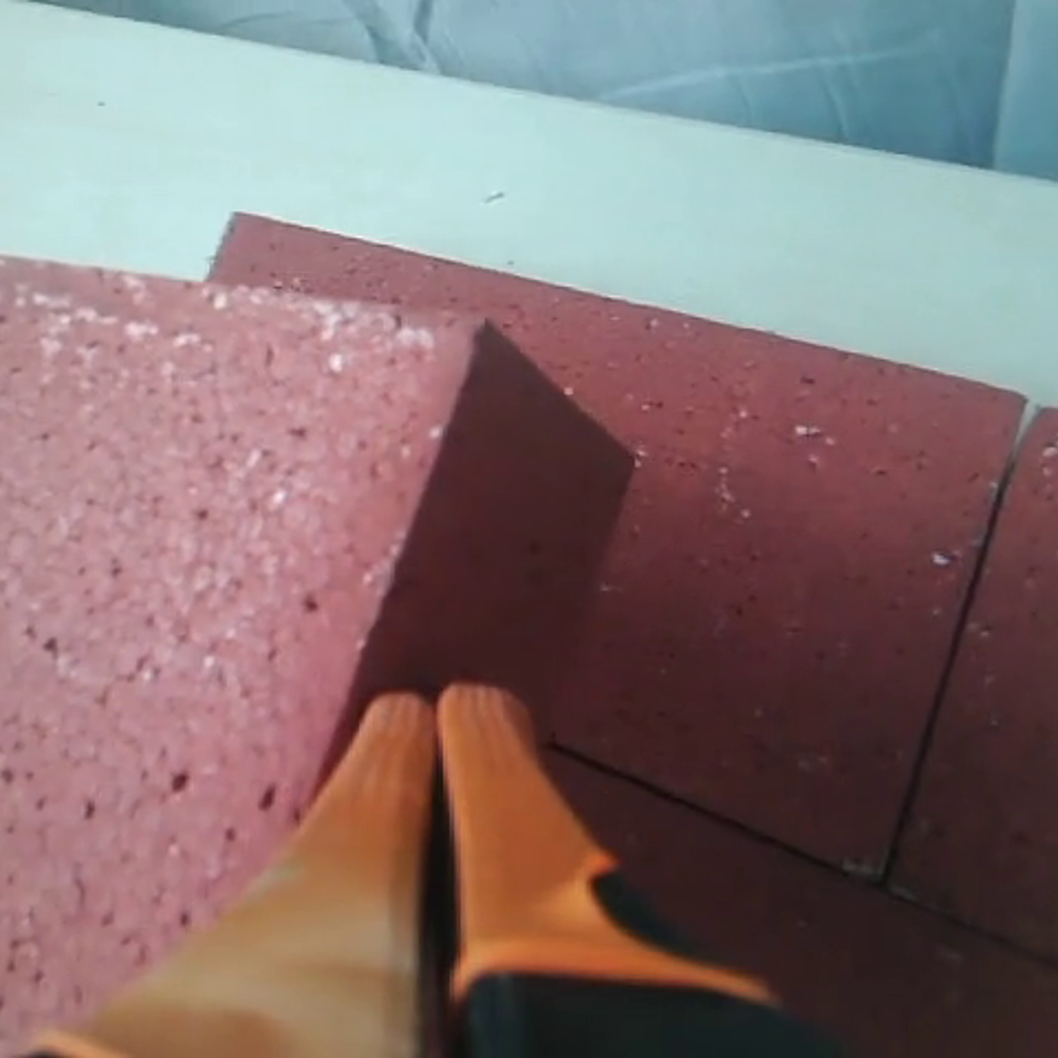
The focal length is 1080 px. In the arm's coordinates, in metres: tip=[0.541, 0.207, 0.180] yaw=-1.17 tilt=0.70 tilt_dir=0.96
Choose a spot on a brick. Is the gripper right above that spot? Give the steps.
Brick: pixel (1030, 838)
Spot straight below the gripper: (692, 754)
Error right in the image ≈ 0.069 m
Error up in the image ≈ -0.015 m
Image right, in the arm's axes = (cos(yaw), sin(yaw)) = (cos(-1.17), sin(-1.17)) = (0.390, -0.921)
Image up, in the arm's axes = (-sin(yaw), cos(yaw)) = (0.921, 0.390)
Move = error right * image right + error up * image up = 0.069 * (0.390, -0.921) + (-0.015) * (0.921, 0.390) = (0.013, -0.069) m
New position = tip + move = (0.541, 0.207) + (0.013, -0.069) = (0.554, 0.138) m
Distance to move = sqrt(0.013^2 + (-0.069)^2) = 0.070 m
Lined up (within 0.02 m)? 0.070 >= 0.02, so no
